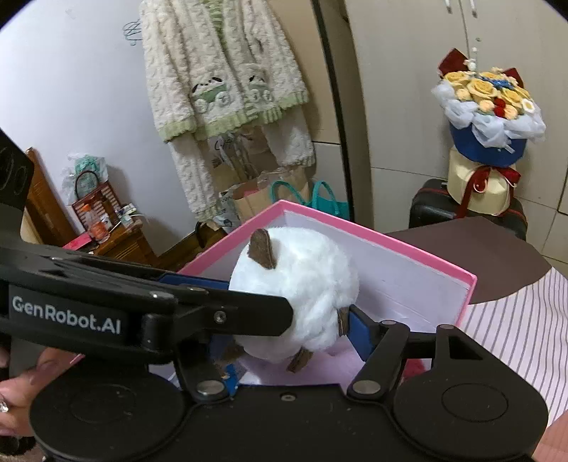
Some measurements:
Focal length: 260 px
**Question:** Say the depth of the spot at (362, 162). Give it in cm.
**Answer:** 95.7 centimetres.

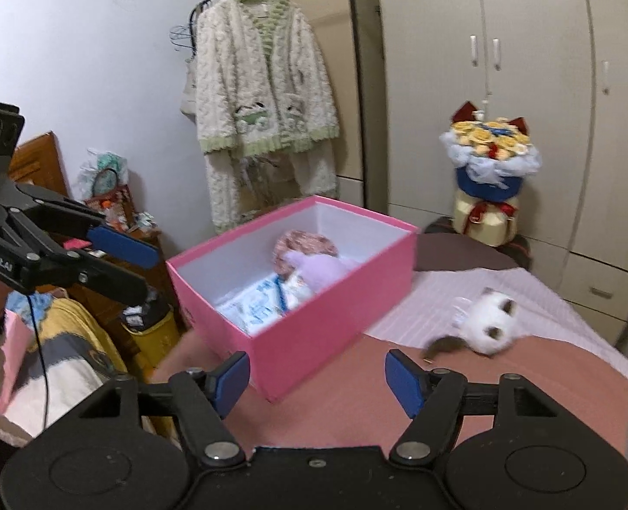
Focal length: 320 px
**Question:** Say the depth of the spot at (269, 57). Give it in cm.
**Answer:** 103.1 centimetres.

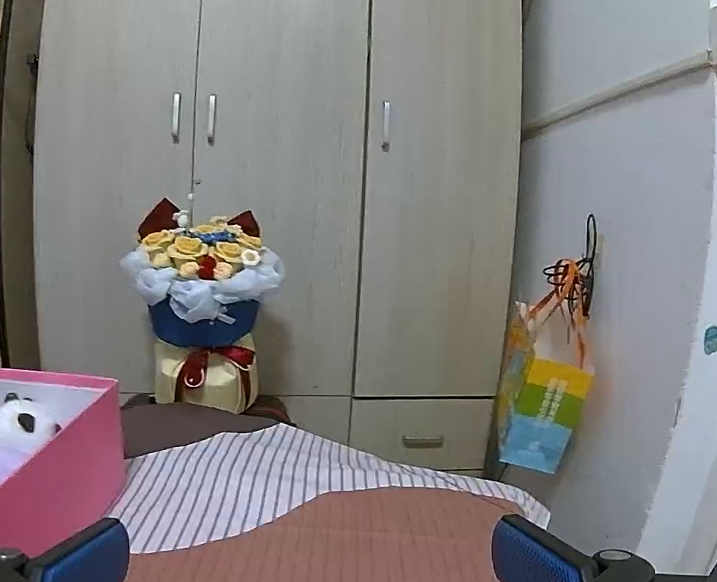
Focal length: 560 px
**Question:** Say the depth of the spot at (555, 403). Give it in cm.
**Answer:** 84.4 centimetres.

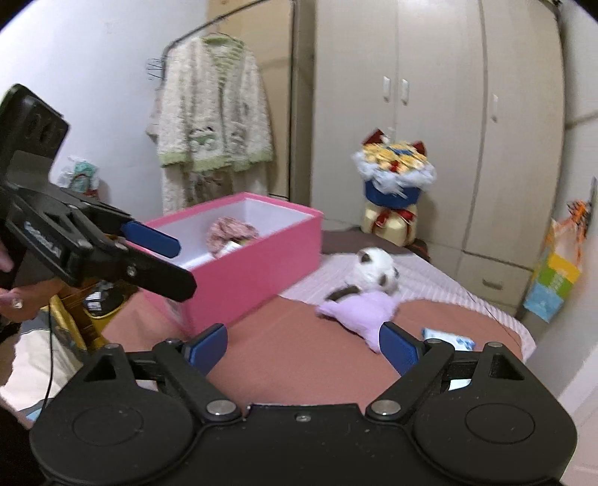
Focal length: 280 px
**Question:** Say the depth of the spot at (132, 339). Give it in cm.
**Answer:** 35.0 centimetres.

